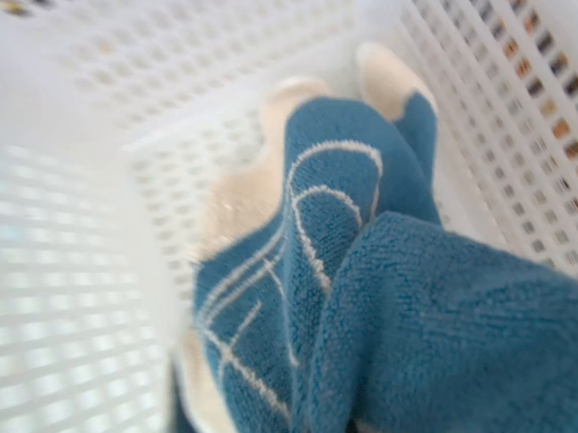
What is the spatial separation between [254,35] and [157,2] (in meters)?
0.054

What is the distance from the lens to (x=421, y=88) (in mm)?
189

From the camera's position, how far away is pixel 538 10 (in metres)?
0.137

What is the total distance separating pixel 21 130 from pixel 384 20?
205 millimetres

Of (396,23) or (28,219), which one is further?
(396,23)

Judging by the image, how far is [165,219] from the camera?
0.782 ft

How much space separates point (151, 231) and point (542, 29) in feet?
0.760

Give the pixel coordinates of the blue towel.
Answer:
(465, 331)

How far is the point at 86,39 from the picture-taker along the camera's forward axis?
19.2 centimetres

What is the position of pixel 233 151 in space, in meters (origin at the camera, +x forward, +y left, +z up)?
(0.243, 0.035, 0.039)

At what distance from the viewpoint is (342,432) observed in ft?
0.238

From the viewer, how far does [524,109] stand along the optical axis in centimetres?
15.7

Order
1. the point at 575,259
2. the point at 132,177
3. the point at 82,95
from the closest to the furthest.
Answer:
1. the point at 575,259
2. the point at 82,95
3. the point at 132,177

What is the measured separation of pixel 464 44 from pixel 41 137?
21.8cm

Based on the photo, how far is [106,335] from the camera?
0.175 m

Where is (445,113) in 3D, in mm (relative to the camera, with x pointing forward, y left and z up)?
(208, -97, 58)

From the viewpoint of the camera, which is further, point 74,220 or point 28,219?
point 74,220

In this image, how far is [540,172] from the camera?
6.17 inches
